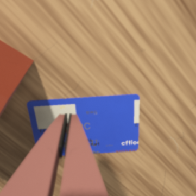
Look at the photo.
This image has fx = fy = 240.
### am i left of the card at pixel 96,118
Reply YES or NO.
YES

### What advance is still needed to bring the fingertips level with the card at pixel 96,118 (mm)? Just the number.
58

